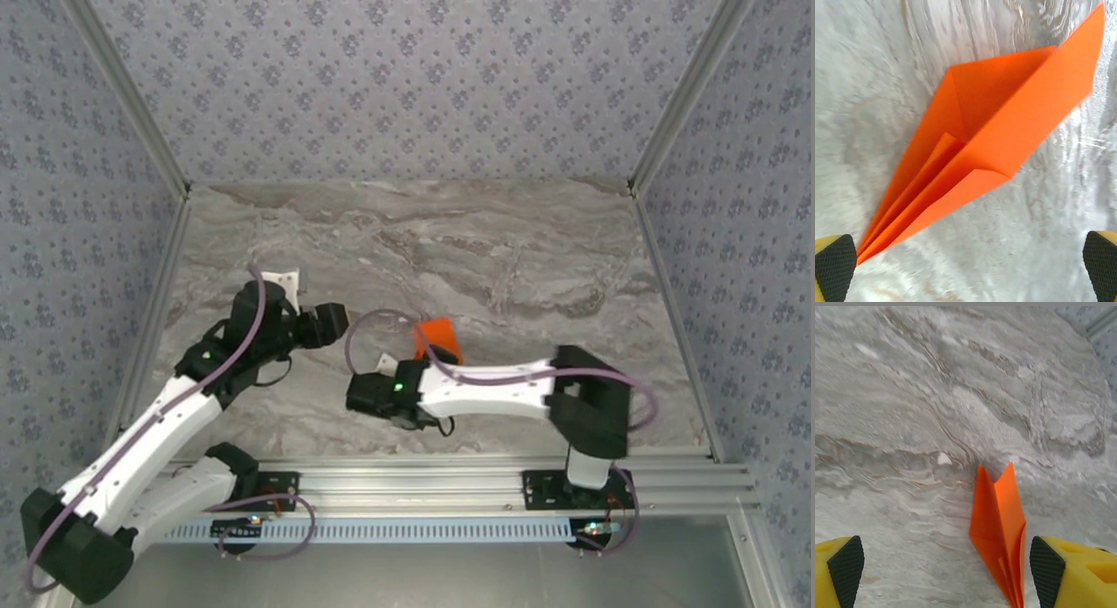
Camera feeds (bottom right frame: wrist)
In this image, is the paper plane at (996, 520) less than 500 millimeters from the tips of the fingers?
Yes.

